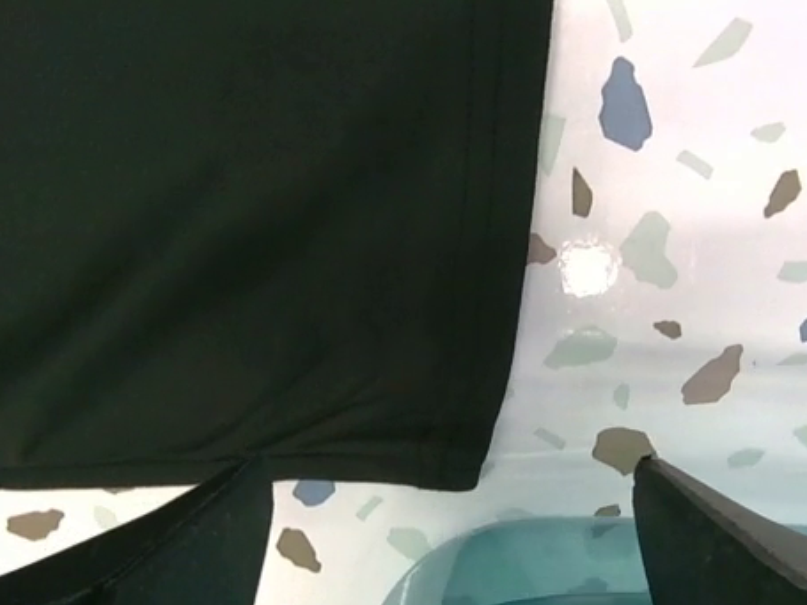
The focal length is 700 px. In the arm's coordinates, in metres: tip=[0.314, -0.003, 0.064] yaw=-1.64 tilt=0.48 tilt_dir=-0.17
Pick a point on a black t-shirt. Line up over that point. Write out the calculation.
Black t-shirt: pixel (204, 201)
Spot straight below the gripper: (443, 376)
Offset right in the picture ≈ -0.061 m
Offset up in the picture ≈ 0.050 m
Picture right, in the arm's axes = (cos(yaw), sin(yaw)) = (cos(-1.64), sin(-1.64)) = (-0.069, -0.998)
Picture up, in the arm's axes = (-sin(yaw), cos(yaw)) = (0.998, -0.069)
Move = offset right × picture right + offset up × picture up = -0.061 × (-0.069, -0.998) + 0.050 × (0.998, -0.069) = (0.054, 0.057) m
New position = tip + move = (0.314, -0.003) + (0.054, 0.057) = (0.368, 0.054) m
Distance to move = √(0.054² + 0.057²) = 0.079 m
Lined up already (within 0.02 m)? 0.079 ≥ 0.02, so no
